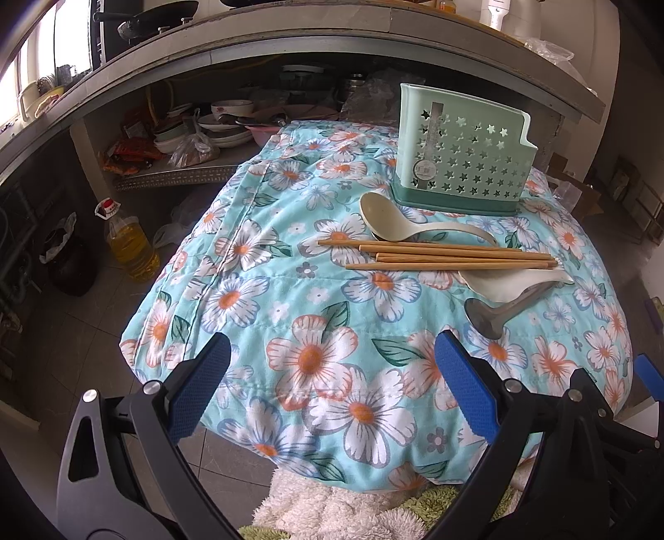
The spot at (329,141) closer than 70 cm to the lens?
yes
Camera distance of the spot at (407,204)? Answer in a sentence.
It's about 29.2 cm away.
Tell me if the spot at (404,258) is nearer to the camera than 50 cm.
yes
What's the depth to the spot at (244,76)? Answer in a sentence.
It's roughly 73.9 cm from the lens.
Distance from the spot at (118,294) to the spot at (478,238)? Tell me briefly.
Around 116.9 cm, point to point.
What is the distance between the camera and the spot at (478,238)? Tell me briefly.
26.2 cm from the camera.
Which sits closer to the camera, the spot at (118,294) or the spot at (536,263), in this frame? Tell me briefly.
the spot at (536,263)
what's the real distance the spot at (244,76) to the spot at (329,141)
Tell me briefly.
69.8 cm
